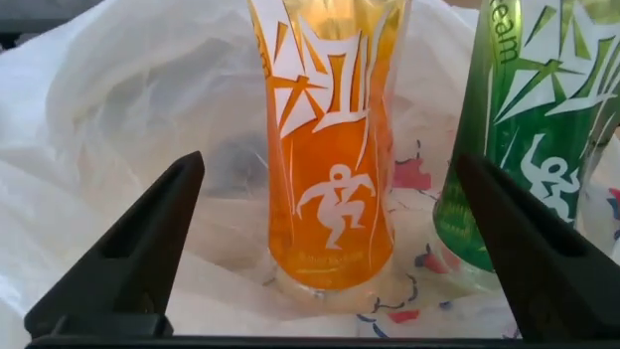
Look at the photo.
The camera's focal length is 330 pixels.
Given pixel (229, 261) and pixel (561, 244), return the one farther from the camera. The more distant is pixel (229, 261).
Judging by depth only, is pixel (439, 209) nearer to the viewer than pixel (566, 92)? nope
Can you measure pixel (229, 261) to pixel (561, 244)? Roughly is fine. 16 centimetres or so.
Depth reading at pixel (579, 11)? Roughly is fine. Looks like 11 centimetres.
